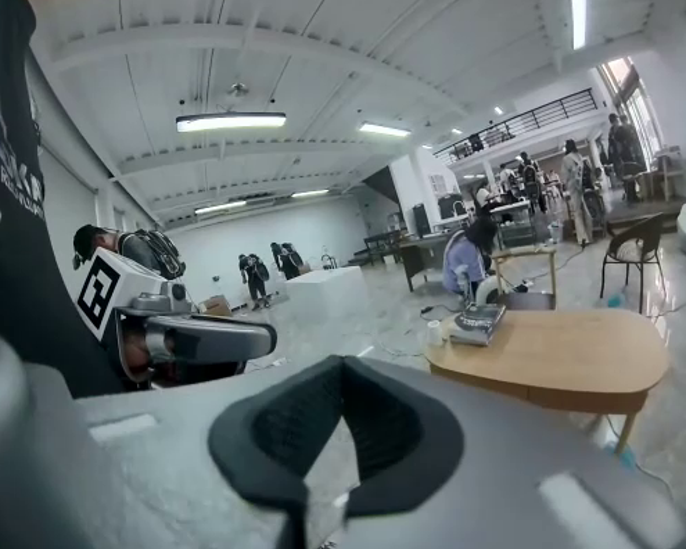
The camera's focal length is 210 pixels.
From the lens, the surface at column 352, row 271 is about 3.14m away.
The depth at the surface at column 452, row 218 is 4.13m.
The camera is separated from the surface at column 367, row 86 by 2.13m.
The distance from the camera to the surface at column 491, row 198 comes out to 4.02m.
The real-world distance between the surface at column 513, row 297 and the surface at column 452, row 218 is approximately 3.58m.
